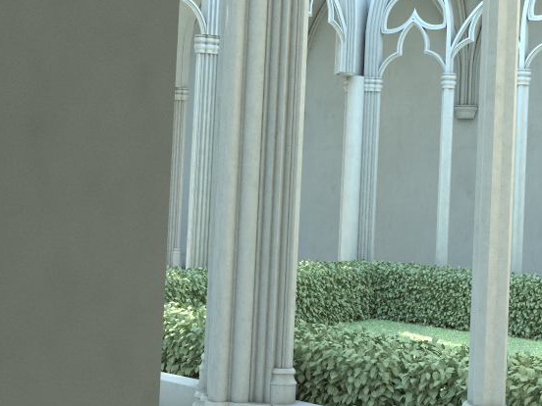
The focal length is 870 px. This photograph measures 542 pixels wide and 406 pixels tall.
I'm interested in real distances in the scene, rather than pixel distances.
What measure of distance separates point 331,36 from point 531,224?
6663 millimetres

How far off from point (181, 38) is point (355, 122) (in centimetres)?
475

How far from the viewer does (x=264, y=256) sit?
546 centimetres

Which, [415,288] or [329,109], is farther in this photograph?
[329,109]

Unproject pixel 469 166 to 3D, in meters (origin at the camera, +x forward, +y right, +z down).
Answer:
(18.35, 4.23, -0.78)

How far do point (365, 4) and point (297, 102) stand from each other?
10400 mm

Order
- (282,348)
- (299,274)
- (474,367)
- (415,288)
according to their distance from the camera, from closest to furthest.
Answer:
(474,367) < (282,348) < (299,274) < (415,288)

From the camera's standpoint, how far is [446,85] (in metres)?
14.1

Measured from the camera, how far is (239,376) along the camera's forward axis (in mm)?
5435

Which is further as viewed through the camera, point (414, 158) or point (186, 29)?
point (414, 158)

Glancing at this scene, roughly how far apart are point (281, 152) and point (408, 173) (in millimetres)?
14149

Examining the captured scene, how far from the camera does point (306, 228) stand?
21.0 metres

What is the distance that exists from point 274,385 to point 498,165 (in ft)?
6.49

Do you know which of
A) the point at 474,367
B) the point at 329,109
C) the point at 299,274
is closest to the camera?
the point at 474,367

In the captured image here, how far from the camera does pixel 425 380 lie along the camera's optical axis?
5276mm

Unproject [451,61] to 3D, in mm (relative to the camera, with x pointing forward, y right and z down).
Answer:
(14115, 2959, -2329)

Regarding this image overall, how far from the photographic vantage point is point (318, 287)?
12.3 m

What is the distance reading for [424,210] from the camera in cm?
1900

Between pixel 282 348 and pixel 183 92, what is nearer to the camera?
pixel 282 348

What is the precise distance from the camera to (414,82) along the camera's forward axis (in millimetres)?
19222

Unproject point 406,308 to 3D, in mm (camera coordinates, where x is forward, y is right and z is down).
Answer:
(13258, 2076, 1608)

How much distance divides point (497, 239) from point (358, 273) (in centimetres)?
854

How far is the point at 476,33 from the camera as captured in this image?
1807cm
